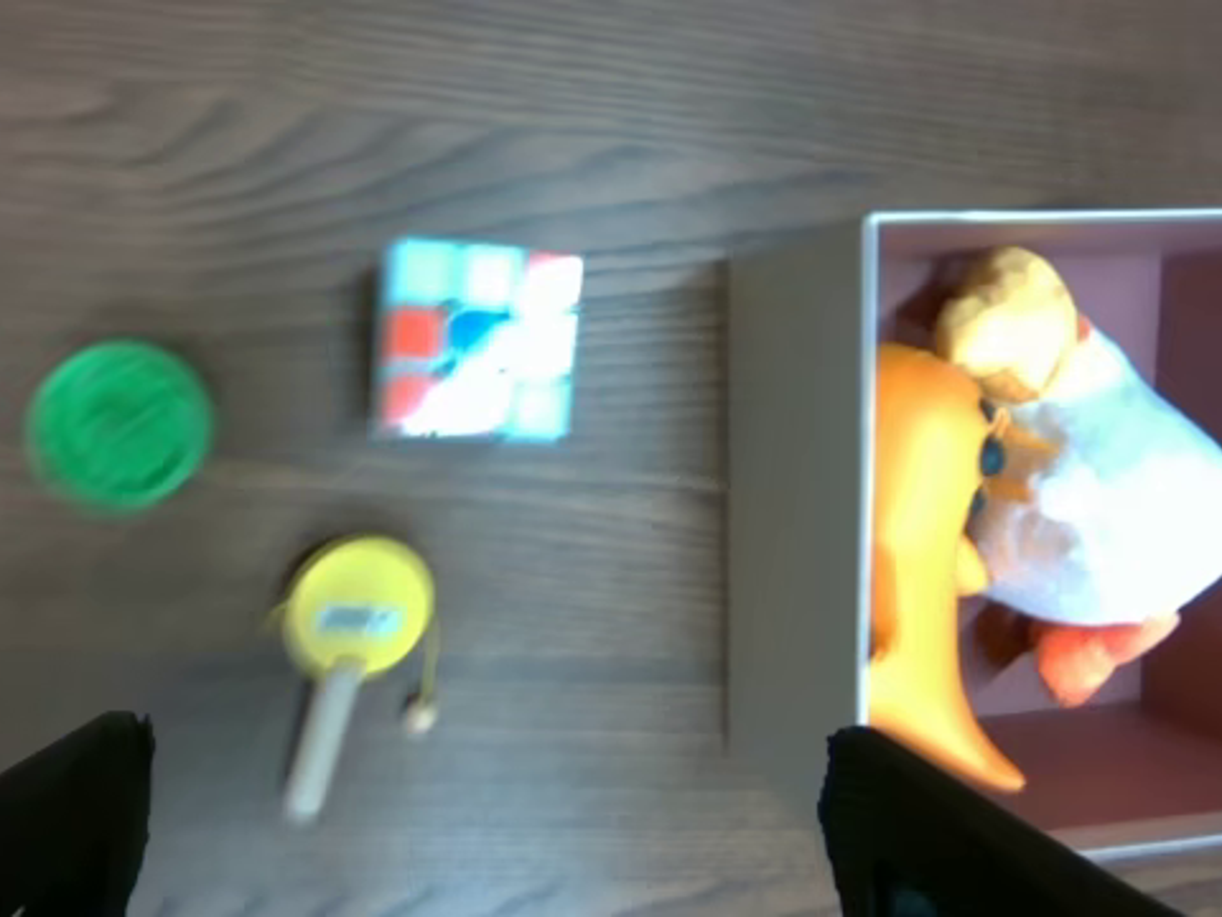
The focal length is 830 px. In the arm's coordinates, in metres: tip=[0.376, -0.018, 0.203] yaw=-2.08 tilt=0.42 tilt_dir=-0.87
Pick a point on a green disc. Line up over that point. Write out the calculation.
Green disc: at (118, 424)
Where the gripper would land: (400, 515)
Error right in the image: about -0.091 m
Error up in the image: about 0.033 m
Image right, in the arm's axes = (cos(yaw), sin(yaw)) = (cos(-2.08), sin(-2.08)) = (-0.487, -0.873)
Image up, in the arm's axes = (-sin(yaw), cos(yaw)) = (0.873, -0.487)
Move = error right * image right + error up * image up = -0.091 * (-0.487, -0.873) + 0.033 * (0.873, -0.487) = (0.073, 0.063) m
Target = tip + move = (0.376, -0.018) + (0.073, 0.063) = (0.449, 0.045) m
Distance to move = sqrt(0.073^2 + 0.063^2) = 0.096 m
Lined up already (within 0.02 m)? 0.096 >= 0.02, so no
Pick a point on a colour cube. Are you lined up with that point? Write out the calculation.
Colour cube: at (479, 301)
Where the gripper would land: (400, 515)
Error right in the image: about 0.019 m
Error up in the image: about 0.070 m
Image right, in the arm's axes = (cos(yaw), sin(yaw)) = (cos(-2.08), sin(-2.08)) = (-0.487, -0.873)
Image up, in the arm's axes = (-sin(yaw), cos(yaw)) = (0.873, -0.487)
Move = error right * image right + error up * image up = 0.019 * (-0.487, -0.873) + 0.070 * (0.873, -0.487) = (0.052, -0.051) m
Target = tip + move = (0.376, -0.018) + (0.052, -0.051) = (0.428, -0.069) m
Distance to move = sqrt(0.052^2 + (-0.051)^2) = 0.073 m
Lined up (within 0.02 m)? 0.073 >= 0.02, so no
